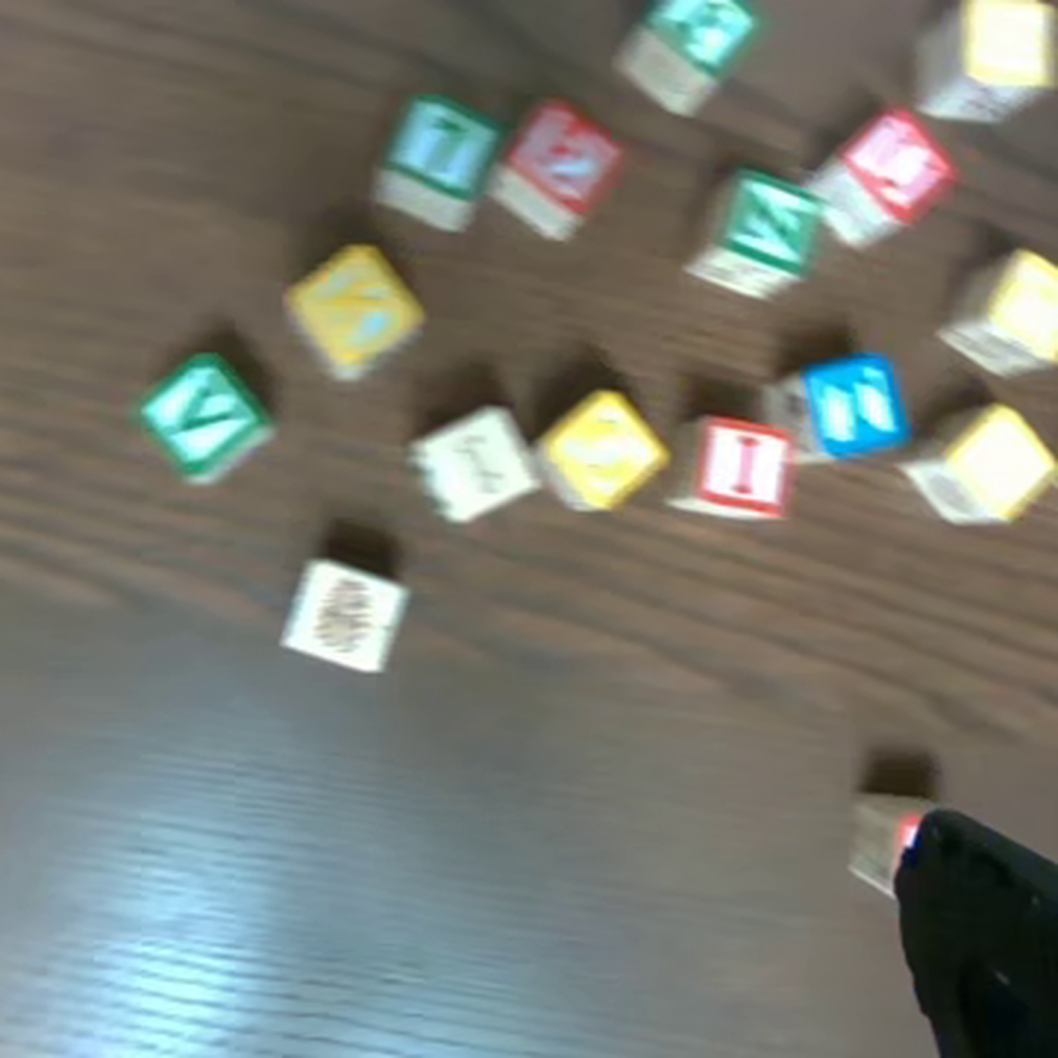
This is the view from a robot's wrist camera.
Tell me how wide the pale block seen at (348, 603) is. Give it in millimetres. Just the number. 34
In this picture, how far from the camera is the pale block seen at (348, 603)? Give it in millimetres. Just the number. 307
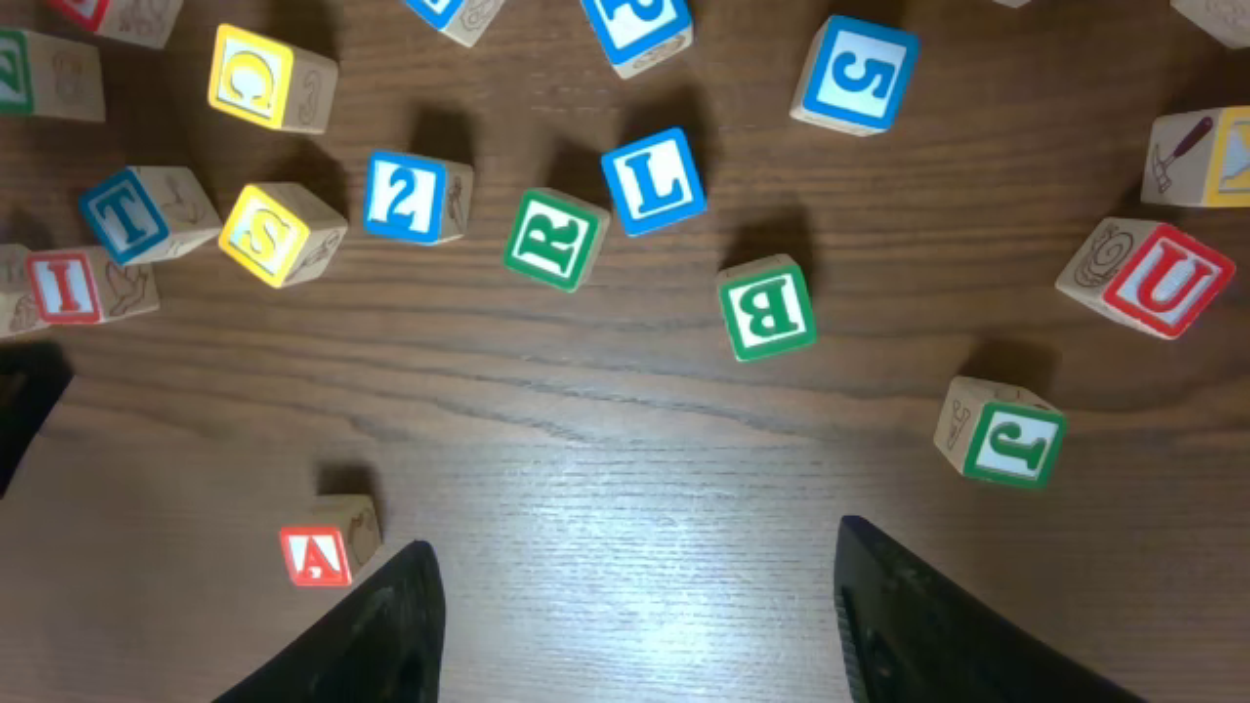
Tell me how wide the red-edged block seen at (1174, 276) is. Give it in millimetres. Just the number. 30
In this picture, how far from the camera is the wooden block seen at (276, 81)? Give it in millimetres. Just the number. 227
